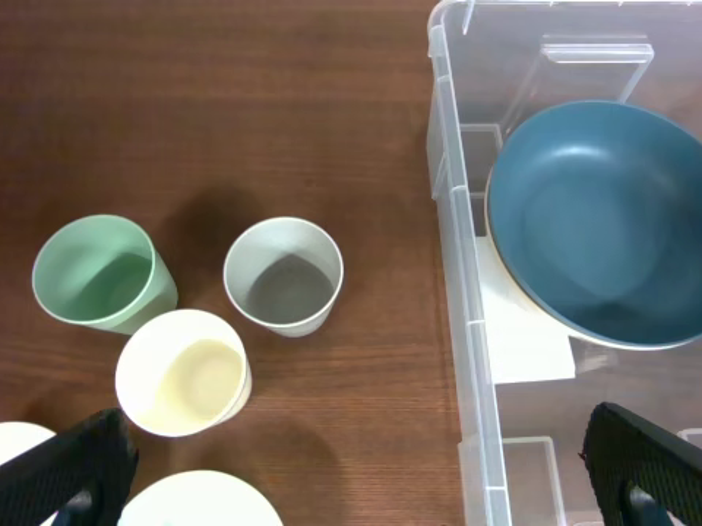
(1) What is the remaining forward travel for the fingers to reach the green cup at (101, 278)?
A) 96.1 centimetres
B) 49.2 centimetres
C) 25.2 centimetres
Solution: C
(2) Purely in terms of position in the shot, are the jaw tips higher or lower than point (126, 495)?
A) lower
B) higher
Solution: B
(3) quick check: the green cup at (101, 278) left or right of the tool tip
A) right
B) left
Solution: B
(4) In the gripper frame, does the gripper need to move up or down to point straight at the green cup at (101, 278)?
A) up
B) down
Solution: B
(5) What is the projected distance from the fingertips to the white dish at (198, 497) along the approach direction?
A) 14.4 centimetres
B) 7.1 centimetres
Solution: A
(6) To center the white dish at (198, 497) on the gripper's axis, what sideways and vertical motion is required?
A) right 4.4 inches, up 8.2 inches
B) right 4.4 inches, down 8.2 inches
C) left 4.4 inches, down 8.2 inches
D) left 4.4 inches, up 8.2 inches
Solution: C
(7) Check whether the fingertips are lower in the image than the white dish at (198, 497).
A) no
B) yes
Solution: A
